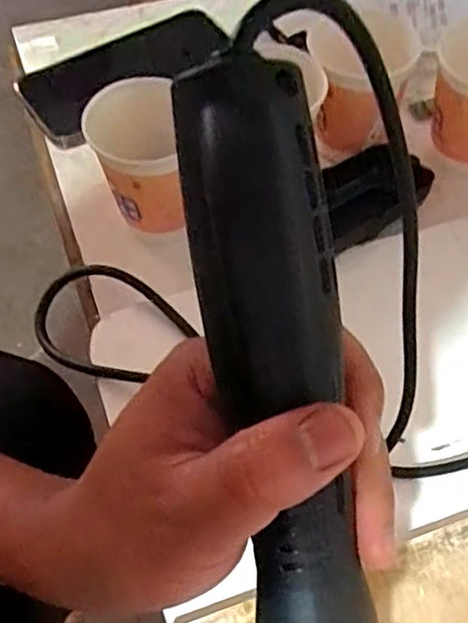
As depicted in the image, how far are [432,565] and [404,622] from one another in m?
0.03

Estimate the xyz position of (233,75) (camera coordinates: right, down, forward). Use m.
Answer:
(0.000, -0.052, 0.163)

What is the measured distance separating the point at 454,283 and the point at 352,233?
6.9cm

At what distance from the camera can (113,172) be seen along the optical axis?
392 millimetres

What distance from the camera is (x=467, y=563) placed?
0.29m

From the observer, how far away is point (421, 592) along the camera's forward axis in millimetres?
280

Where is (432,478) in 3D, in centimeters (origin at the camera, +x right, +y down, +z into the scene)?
(10.2, 8.6, 32.2)

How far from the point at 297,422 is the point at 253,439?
0.040 ft

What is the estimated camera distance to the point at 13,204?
1.43 meters

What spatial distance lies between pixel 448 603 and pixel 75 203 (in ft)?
1.14

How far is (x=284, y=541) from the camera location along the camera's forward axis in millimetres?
180

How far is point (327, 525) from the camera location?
184 mm

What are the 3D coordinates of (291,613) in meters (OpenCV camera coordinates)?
(0.017, 0.091, 0.185)

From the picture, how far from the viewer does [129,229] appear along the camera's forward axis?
432 mm

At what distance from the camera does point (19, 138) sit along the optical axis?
1.55m

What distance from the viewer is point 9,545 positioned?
8.96 inches
